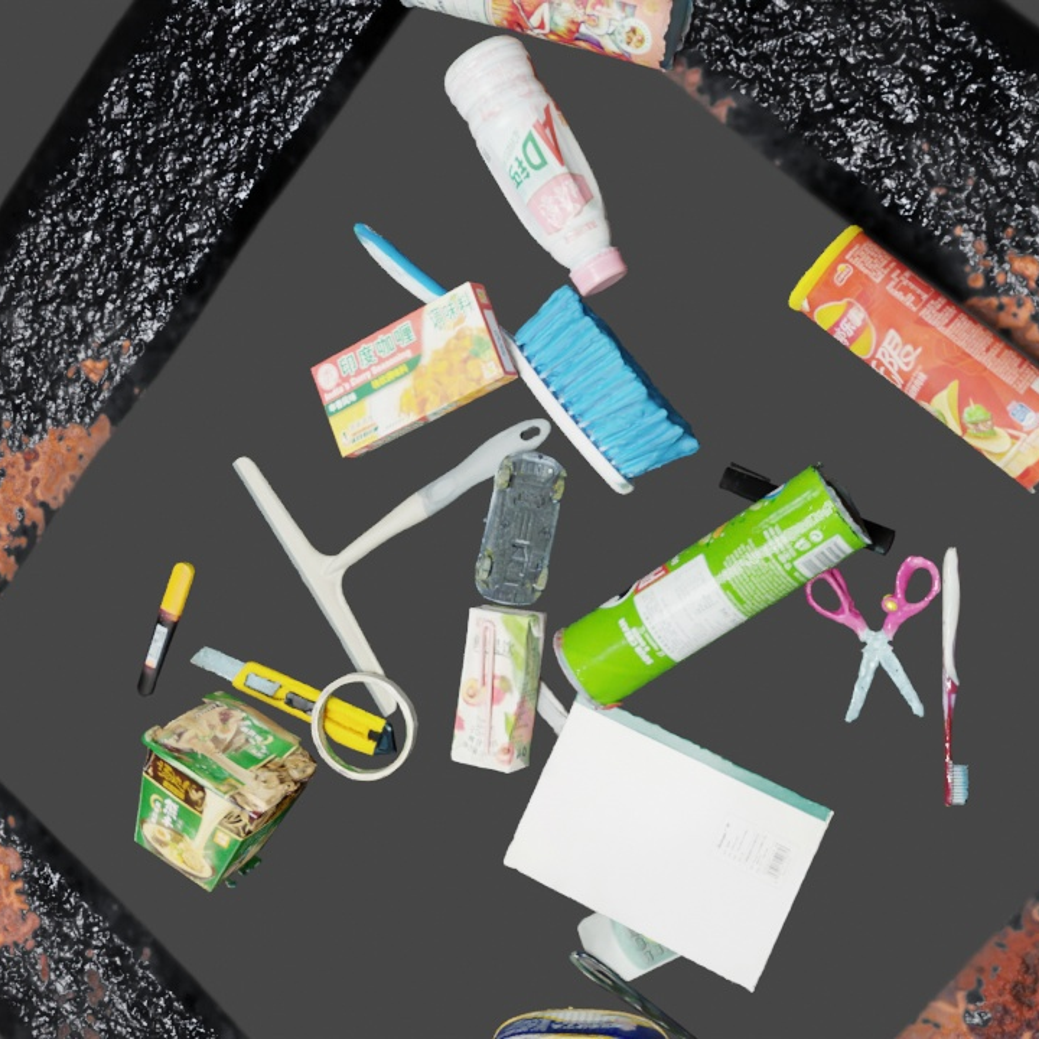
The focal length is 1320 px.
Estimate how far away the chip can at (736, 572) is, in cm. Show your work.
Opposite edges: (566, 678), (849, 499)
Physical size across the line of sight ~ 24.1 cm
Apparent size = sqrt((849 - 566)**2 + (678 - 499)**2) = 335 px
Depth = focal length * physical size / apparent size = 1320 * 24.1 / 335 = 95.0 cm
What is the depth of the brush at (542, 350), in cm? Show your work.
Opposite edges: (355, 224), (632, 485)
Physical size across the line of sight ~ 29.1 cm
Apparent size = sqrt((632 - 355)**2 + (485 - 224)**2) = 381 px
Depth = focal length * physical size / apparent size = 1320 * 29.1 / 381 = 100.8 cm
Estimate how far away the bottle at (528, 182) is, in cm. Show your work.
Opposite edges: (470, 47), (606, 288)
Physical size across the line of sight ~ 20.8 cm
Apparent size = sqrt((606 - 470)**2 + (288 - 47)**2) = 277 px
Depth = focal length * physical size / apparent size = 1320 * 20.8 / 277 = 99.1 cm
